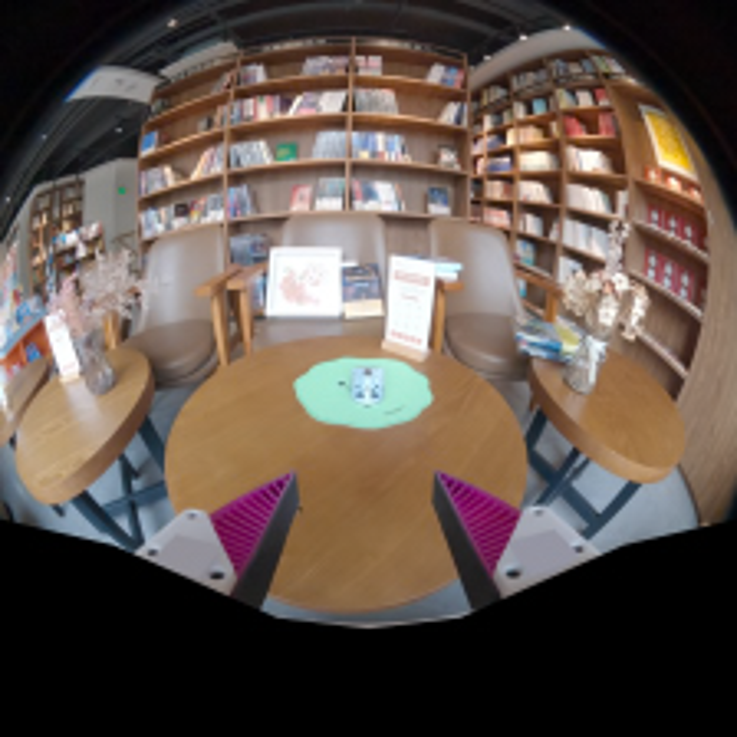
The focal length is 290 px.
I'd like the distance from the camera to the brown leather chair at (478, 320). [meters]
1.155 metres
